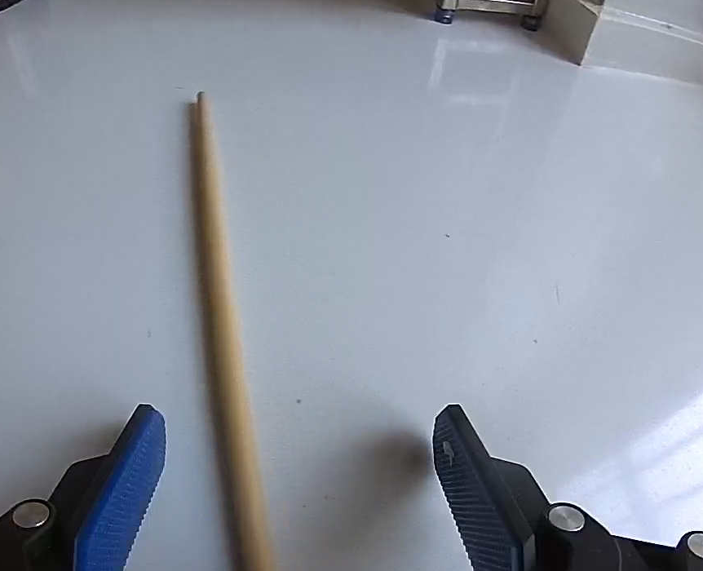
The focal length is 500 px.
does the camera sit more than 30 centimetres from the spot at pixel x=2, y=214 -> no
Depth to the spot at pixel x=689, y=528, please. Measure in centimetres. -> 11.6 centimetres
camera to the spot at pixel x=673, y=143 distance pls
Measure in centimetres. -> 24.4 centimetres
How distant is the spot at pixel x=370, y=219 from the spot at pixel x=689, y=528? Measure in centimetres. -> 15.1 centimetres
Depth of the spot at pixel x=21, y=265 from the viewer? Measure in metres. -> 0.145 metres
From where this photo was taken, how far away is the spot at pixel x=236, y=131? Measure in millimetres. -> 196 millimetres
